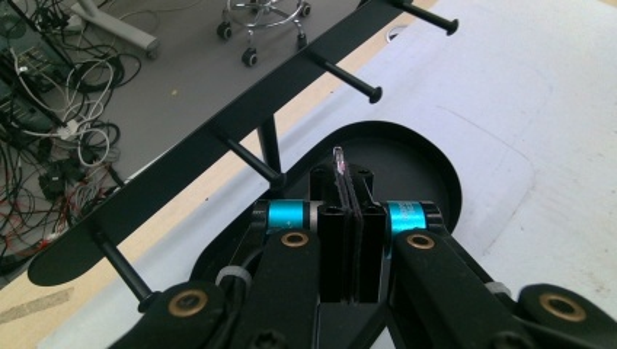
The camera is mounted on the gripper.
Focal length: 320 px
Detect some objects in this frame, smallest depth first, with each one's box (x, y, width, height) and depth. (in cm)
- black metal rack: [28, 0, 385, 285]; 12.5 cm
- computer tower: [0, 71, 57, 61]; 114.2 cm
- computer tower: [0, 0, 73, 93]; 115.8 cm

